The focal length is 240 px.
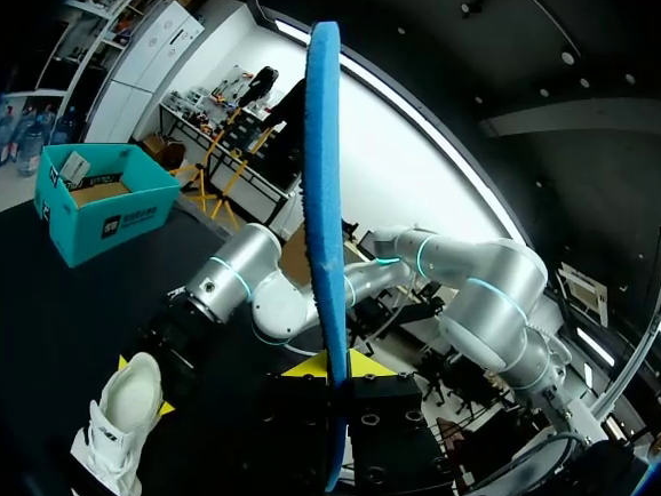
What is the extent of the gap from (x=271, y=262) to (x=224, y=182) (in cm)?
312.5

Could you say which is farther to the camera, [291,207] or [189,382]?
[291,207]

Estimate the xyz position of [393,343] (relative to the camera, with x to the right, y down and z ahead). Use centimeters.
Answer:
(94.2, 142.4, 332.4)

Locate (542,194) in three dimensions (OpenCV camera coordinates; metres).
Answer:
(3.296, -0.890, 2.624)

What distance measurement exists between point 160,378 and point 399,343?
3735 mm

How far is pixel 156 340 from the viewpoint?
10.55 inches

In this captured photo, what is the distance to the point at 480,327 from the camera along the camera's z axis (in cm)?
26.0

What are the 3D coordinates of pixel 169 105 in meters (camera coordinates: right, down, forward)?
(-2.183, -1.941, 2.298)

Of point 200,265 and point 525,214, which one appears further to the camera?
point 525,214

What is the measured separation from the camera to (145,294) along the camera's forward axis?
42.5 centimetres

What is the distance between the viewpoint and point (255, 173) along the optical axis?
100.60 inches

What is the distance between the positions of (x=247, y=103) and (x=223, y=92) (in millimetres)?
1098

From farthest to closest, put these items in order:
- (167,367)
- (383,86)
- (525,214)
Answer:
1. (525,214)
2. (383,86)
3. (167,367)

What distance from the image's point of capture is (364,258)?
2796 mm

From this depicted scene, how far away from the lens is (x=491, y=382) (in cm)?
240.7

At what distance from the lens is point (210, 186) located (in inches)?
121.01

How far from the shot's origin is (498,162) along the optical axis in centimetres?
258.8

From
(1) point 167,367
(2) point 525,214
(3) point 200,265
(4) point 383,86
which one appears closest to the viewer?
(1) point 167,367

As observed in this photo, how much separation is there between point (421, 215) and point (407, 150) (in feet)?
3.050

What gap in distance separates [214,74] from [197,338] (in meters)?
3.817

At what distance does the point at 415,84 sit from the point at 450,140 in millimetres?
842

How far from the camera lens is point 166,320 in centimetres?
29.1

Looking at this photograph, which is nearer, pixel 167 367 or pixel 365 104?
pixel 167 367
